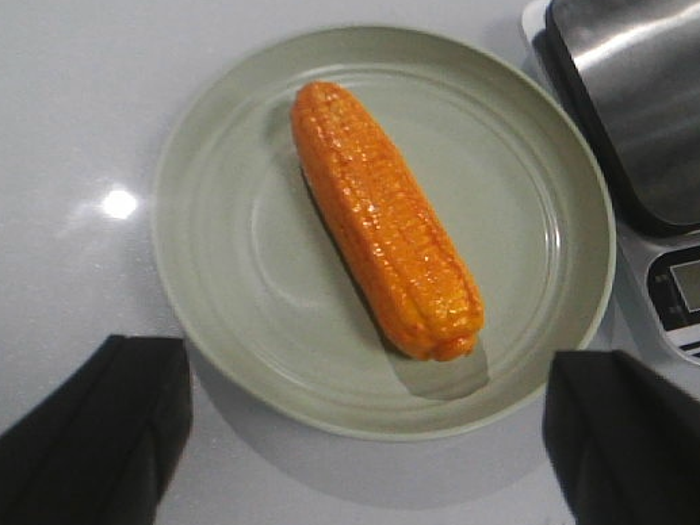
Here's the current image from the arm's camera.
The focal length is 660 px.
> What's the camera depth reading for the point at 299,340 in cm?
Around 27.8 cm.
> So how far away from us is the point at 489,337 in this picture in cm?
Around 28.5 cm.
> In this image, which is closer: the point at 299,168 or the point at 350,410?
The point at 350,410.
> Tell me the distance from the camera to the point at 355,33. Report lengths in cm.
Around 32.2 cm.
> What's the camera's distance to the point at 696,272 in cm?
Around 29.1 cm.
